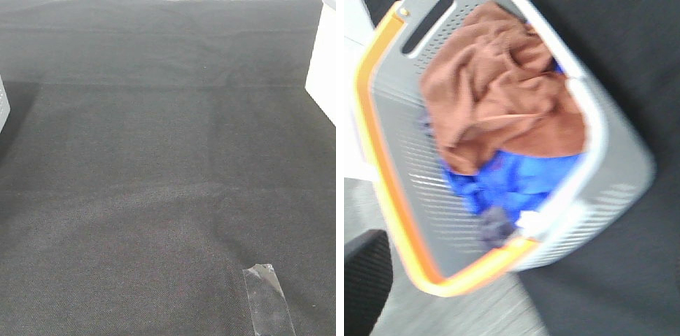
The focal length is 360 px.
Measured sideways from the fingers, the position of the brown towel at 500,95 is 42 millimeters left.
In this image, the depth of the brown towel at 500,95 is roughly 502 millimeters.
